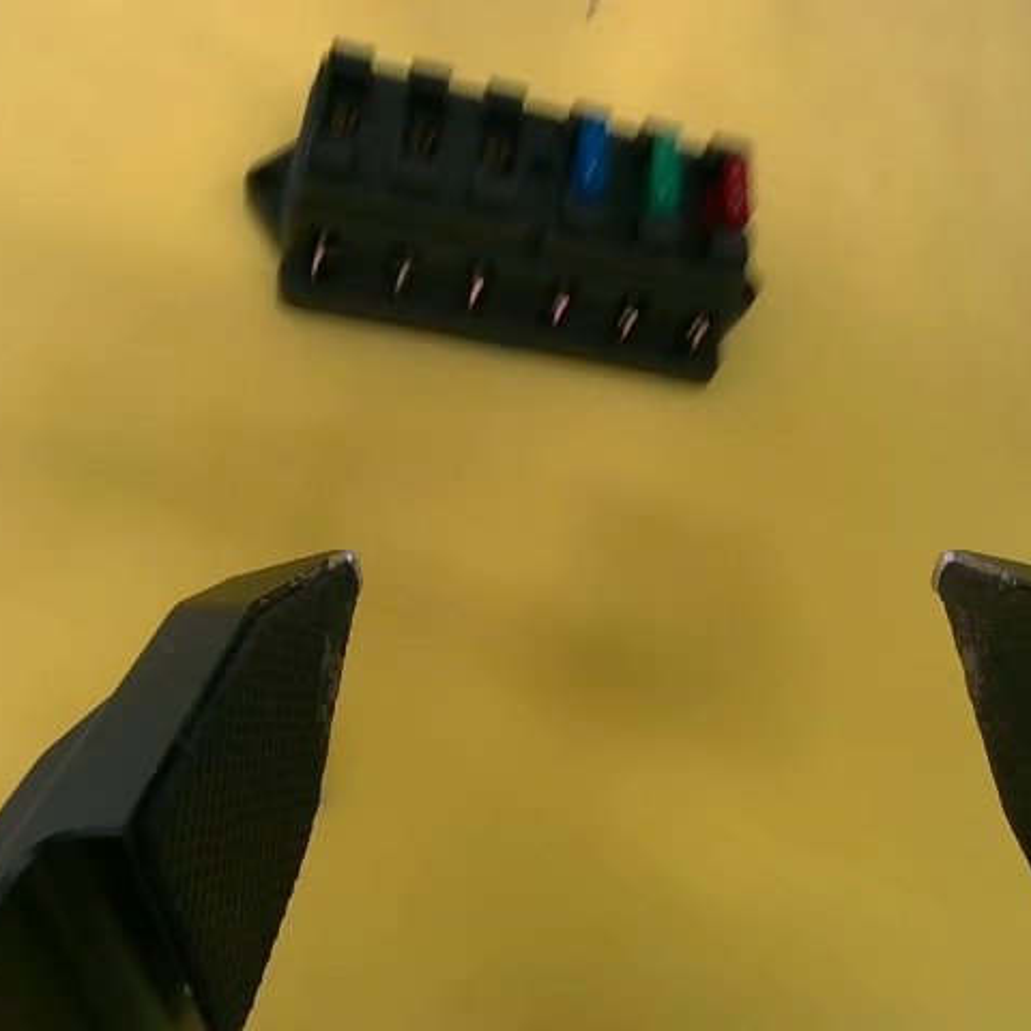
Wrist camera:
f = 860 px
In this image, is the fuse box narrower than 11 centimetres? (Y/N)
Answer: Y
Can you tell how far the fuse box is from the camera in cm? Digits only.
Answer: 15.6
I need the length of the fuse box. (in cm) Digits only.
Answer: 9.7
